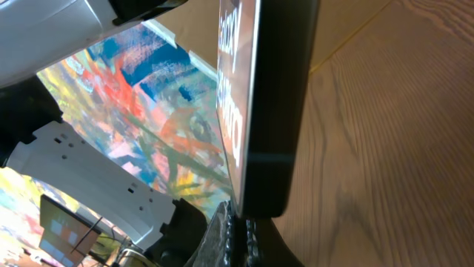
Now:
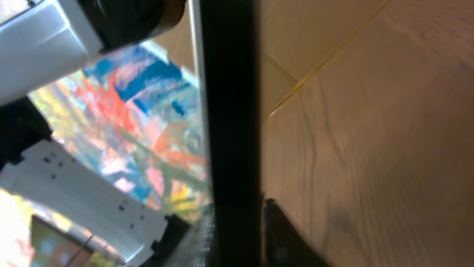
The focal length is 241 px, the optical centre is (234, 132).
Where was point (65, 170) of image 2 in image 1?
[75, 151]
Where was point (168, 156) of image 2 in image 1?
[174, 142]
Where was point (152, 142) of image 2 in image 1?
[159, 127]
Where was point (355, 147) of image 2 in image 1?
[368, 138]
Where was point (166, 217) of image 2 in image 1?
[174, 202]
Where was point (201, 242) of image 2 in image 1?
on the gripper
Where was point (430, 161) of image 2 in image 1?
[450, 154]
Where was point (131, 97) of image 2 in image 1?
[138, 81]
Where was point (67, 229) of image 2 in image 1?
[75, 210]
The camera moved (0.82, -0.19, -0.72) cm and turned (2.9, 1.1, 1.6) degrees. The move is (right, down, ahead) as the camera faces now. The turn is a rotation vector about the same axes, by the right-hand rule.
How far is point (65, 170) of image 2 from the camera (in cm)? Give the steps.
Match in image 1: (75, 151)
Lens distortion: small
With the camera's turn undone = (75, 151) rotated by (-2.9, -1.1, -1.6) degrees = (68, 168)
Parallax in x = 68 − 65 = 3 px, too small to triangulate
Estimated depth ≈ 29.1 cm
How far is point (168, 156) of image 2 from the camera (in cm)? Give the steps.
Match in image 1: (174, 142)
Lens distortion: small
With the camera's turn undone = (174, 142) rotated by (-2.9, -1.1, -1.6) degrees = (169, 156)
Parallax in x = 169 − 168 = 1 px, too small to triangulate
Estimated depth ≈ 107.0 cm
